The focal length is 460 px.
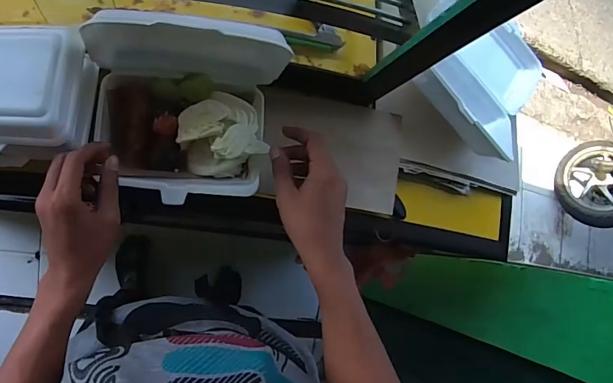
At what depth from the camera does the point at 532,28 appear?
1829mm

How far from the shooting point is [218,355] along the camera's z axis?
1.128ft

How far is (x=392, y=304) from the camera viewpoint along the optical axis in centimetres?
116.3

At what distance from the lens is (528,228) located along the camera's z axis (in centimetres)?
173.9

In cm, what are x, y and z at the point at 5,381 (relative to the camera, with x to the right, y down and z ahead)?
(-25.7, 16.2, 30.4)

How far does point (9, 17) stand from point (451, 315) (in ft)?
3.048

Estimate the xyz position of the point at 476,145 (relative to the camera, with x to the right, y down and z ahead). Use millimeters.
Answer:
(241, -70, 604)

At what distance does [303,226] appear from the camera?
43.7 centimetres

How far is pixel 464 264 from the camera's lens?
92.9 cm

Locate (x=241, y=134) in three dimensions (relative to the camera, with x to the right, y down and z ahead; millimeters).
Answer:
(-66, -60, 473)

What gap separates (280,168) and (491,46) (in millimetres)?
427

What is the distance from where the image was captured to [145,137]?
46.3cm

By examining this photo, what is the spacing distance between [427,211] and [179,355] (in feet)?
1.278

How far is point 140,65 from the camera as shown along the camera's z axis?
0.455 metres

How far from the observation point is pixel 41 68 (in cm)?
34.6
